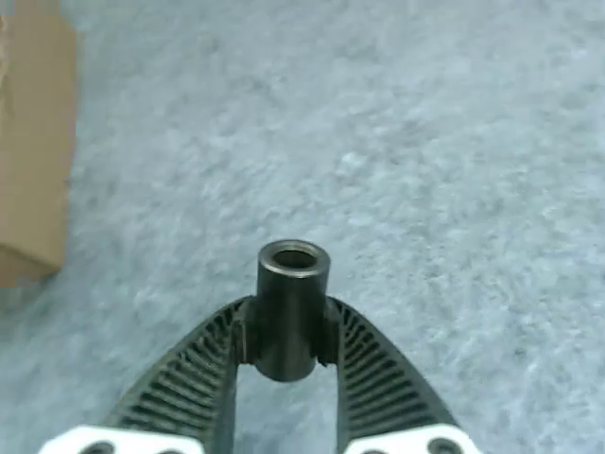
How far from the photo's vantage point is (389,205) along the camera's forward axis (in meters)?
0.180

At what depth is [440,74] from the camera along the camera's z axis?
0.657 feet

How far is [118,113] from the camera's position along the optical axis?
22.5cm

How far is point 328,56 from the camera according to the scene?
0.215 meters

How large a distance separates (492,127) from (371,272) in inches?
3.30

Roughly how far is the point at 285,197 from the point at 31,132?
0.118 meters

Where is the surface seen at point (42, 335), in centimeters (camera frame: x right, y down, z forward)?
(-11.8, 4.7, 18.5)

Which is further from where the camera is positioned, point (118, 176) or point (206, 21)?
point (206, 21)

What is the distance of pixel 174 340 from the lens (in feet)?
0.572

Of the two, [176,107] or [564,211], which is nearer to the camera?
[564,211]

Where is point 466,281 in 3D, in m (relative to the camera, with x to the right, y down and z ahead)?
(0.058, 0.021, 0.163)

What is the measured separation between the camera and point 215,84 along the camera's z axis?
22.1 cm

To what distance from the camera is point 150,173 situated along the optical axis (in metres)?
0.207

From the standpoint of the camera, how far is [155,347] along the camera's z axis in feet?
0.572

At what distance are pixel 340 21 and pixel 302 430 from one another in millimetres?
194

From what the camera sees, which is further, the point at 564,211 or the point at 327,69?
the point at 327,69

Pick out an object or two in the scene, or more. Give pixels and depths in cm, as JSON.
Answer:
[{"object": "dark sleeve", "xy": [291, 306], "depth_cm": 10.8}]

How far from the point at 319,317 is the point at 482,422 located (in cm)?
7.6
